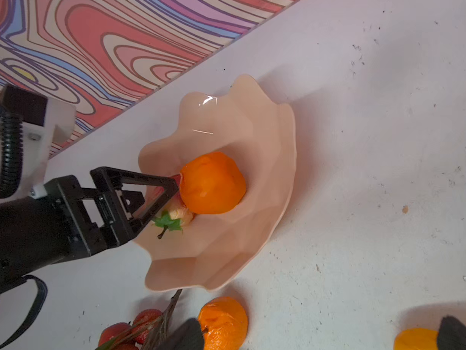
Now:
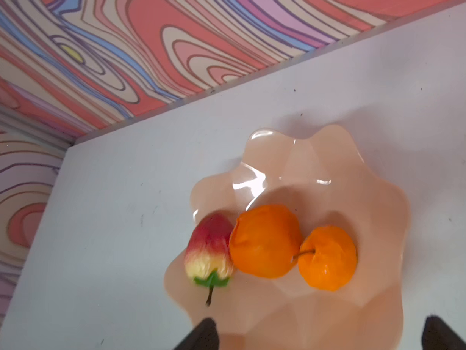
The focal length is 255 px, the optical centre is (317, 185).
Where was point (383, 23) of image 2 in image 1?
[291, 2]
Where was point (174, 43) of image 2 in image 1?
[116, 49]
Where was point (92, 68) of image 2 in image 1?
[45, 86]
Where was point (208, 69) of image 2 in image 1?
[152, 69]
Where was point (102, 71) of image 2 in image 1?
[55, 87]
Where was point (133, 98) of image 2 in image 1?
[89, 110]
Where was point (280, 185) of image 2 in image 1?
[216, 141]
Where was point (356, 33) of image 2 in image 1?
[271, 15]
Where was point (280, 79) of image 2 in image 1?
[212, 63]
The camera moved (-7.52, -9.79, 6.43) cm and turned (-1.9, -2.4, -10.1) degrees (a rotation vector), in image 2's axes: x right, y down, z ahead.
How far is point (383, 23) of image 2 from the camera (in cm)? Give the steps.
Same point in image 1: (291, 2)
Lens distortion: small, but non-square pixels can throw off triangulation
Depth ≈ 39.5 cm
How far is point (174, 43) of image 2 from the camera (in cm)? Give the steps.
Same point in image 1: (116, 49)
Lens distortion: small, but non-square pixels can throw off triangulation
Depth ≈ 42.2 cm
